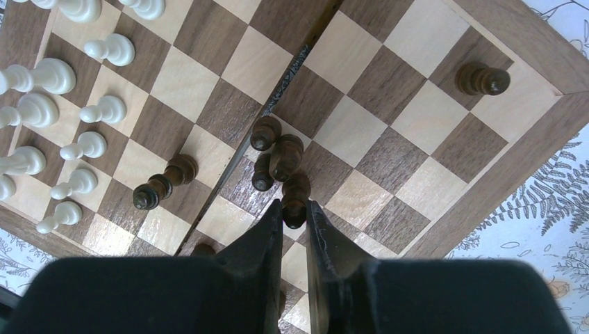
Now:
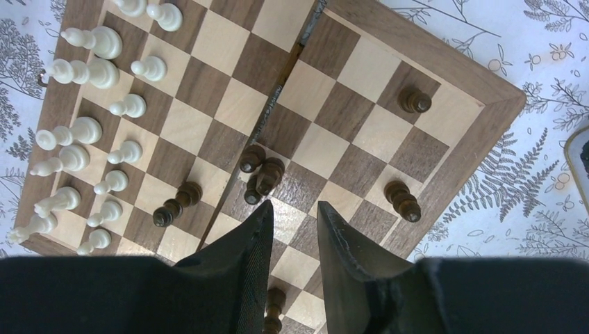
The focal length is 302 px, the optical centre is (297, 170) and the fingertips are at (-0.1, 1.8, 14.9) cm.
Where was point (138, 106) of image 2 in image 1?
[124, 50]
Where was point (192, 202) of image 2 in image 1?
[185, 180]
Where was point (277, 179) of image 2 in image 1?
[297, 162]
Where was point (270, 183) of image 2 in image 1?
[289, 167]
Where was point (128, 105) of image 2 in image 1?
[111, 48]
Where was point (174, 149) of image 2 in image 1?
[167, 112]
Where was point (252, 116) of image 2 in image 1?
[270, 79]
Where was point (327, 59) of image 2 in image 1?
[375, 14]
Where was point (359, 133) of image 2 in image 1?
[401, 114]
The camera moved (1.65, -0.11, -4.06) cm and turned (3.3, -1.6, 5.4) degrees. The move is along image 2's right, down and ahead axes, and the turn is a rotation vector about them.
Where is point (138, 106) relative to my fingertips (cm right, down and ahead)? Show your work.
In image 1: (124, 50)
Lens distortion: small
With the camera's turn undone = (124, 50) rotated by (-3.3, 1.6, -5.4) degrees = (129, 87)
Shift in y = 87 − 106 = -19 px
Pixels from centre = 87 − 170 = -83 px
Depth = (focal length × move down − pixels from centre × move ahead) / shift = (302 × (-0.11) − (-83) × (-4.06)) / (-19) = (-33.22 − 336.98) / (-19) = -370.2 / (-19) = 19.5 cm
Right of the camera = (x − centre x) × depth / focal length = (138 − 297) × 19.5 / 302 = -10.3 cm
Down from the camera = (y − centre y) × depth / focal length = (106 − 170) × 19.5 / 302 = -4.1 cm
Offset = (right, down, depth) − fingertips = (-10.3, -4.1, 19.5) − (-0.1, 1.8, 14.9) = (-10.2, -5.9, 4.6) cm
If I closed now, would that point be between the fingertips? no
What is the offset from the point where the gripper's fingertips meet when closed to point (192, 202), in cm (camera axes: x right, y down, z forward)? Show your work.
In image 1: (185, 180)
Lens distortion: small
With the camera's turn undone = (185, 180) rotated by (-3.3, 1.6, -5.4) degrees = (196, 207)
Shift in y = 207 − 202 = 5 px, too small to triangulate
Depth by eye ≈ 21.3 cm
Right of the camera = (x − centre x) × depth / focal length = (192 − 297) × 21.3 / 302 = -7.4 cm
Down from the camera = (y − centre y) × depth / focal length = (202 − 170) × 21.3 / 302 = 2.3 cm
Offset = (right, down, depth) − fingertips = (-7.4, 2.3, 21.3) − (-0.1, 1.8, 14.9) = (-7.3, 0.5, 6.4) cm
If I closed now, would that point be between the fingertips? no
